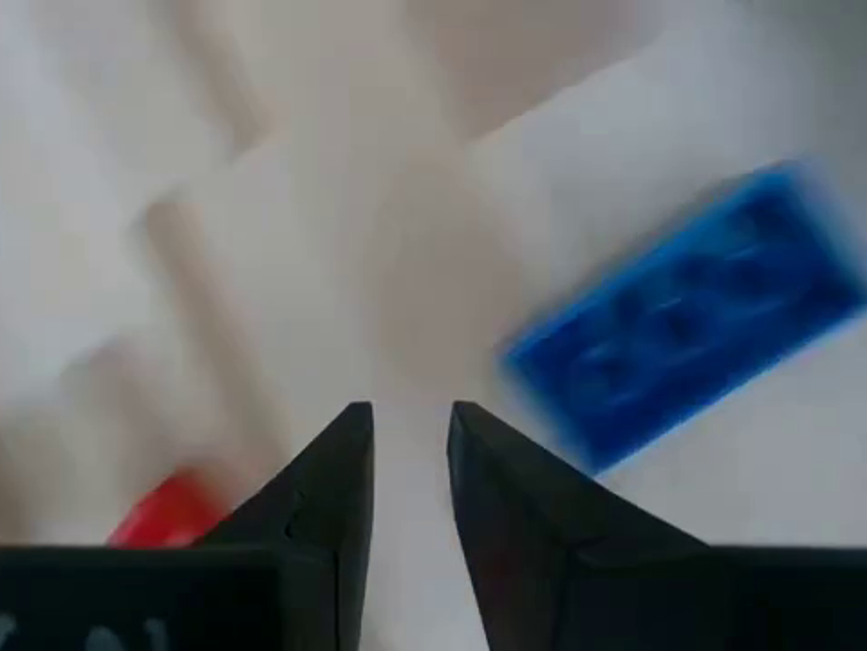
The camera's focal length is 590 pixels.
A gripper closing on the loose blue block needs an opening of about 36 millimetres.
Judging by eye, the loose blue block is 127 millimetres from the camera.
